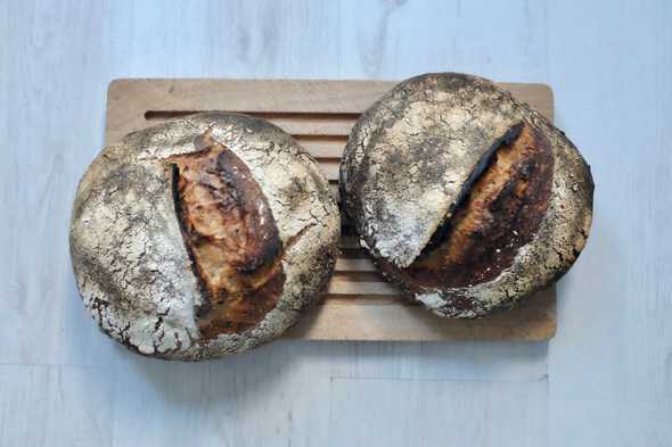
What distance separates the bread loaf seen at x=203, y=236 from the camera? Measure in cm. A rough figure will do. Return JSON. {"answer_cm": 68}
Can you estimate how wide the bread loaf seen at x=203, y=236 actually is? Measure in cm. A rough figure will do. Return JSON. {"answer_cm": 21}
